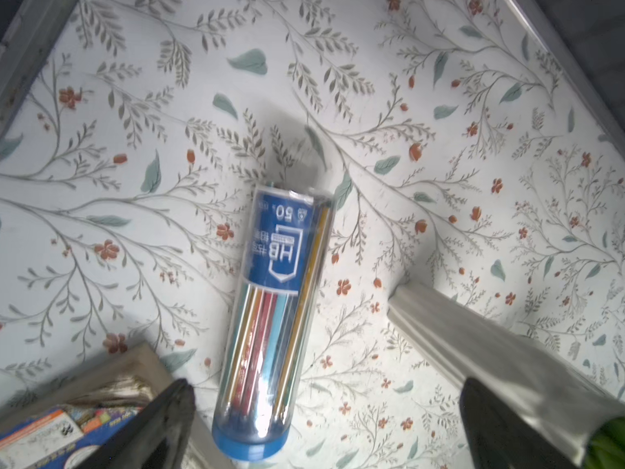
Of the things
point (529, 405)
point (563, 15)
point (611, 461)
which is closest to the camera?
point (611, 461)

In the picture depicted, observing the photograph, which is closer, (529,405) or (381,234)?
(529,405)

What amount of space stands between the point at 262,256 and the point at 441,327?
154 millimetres

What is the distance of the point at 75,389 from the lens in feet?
0.702

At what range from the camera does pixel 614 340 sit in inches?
16.35

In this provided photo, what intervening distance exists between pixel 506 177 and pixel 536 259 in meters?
0.118

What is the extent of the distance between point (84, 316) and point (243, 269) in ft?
0.450

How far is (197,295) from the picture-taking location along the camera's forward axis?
247 mm

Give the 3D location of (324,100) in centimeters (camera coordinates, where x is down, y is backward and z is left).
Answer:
(-11.3, -24.8, -1.2)

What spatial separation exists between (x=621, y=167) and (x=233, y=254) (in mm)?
516

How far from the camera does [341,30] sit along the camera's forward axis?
0.242 meters

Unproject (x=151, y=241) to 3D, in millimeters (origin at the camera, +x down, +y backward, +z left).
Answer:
(5, -231, 132)

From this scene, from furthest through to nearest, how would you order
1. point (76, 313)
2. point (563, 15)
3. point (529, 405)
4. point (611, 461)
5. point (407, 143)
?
point (563, 15)
point (407, 143)
point (76, 313)
point (529, 405)
point (611, 461)

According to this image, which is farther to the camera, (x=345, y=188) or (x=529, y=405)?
(x=345, y=188)

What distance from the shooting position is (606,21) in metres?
0.279

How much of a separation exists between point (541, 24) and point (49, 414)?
0.562 meters

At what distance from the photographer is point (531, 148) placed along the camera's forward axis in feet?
1.031

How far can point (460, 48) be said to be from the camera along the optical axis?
0.893 ft

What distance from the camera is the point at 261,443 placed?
8.30 inches

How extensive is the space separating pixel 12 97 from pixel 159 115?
0.292 ft

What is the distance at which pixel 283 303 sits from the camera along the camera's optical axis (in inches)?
7.98

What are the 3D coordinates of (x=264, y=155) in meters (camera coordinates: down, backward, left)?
(-0.064, -0.243, 0.042)

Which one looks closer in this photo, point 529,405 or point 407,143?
point 529,405
